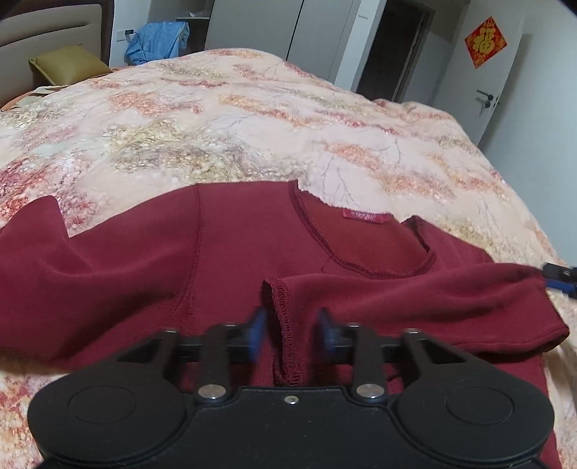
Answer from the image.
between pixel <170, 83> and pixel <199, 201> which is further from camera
pixel <170, 83>
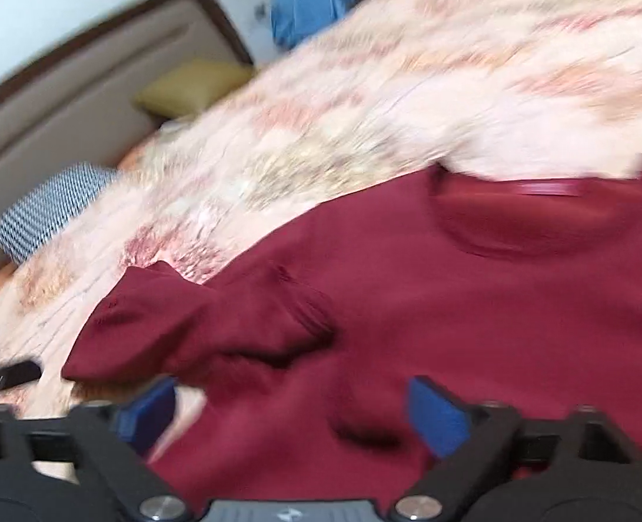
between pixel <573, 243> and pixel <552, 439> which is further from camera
pixel <573, 243>
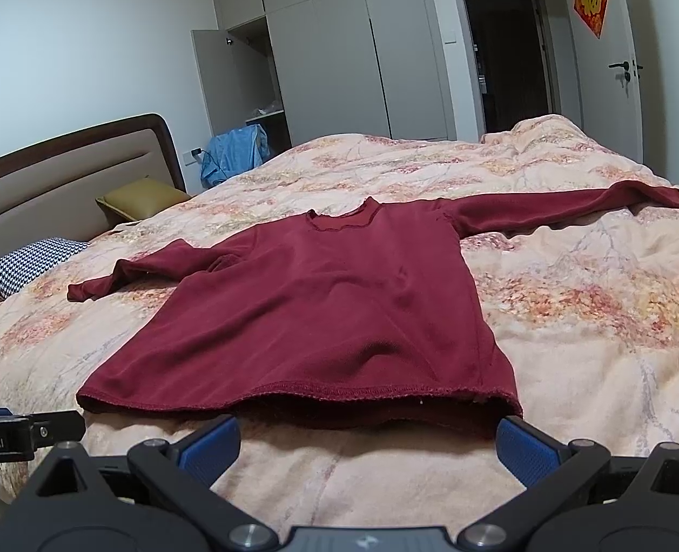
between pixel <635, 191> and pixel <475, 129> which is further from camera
pixel <475, 129>
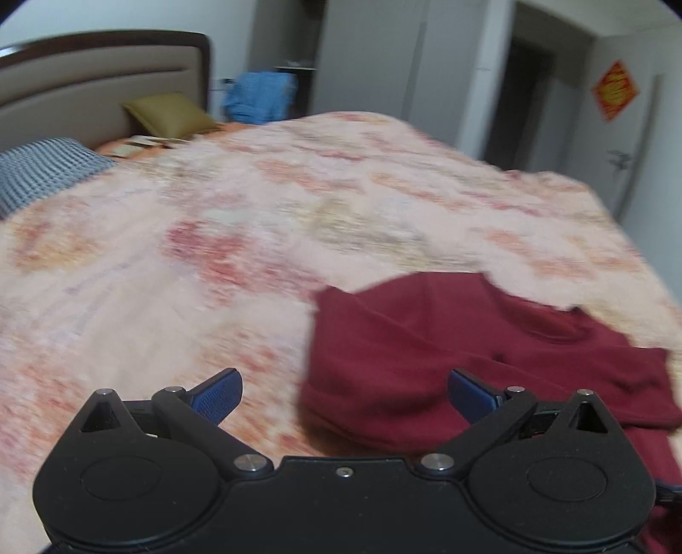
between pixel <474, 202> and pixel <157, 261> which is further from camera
pixel <474, 202>
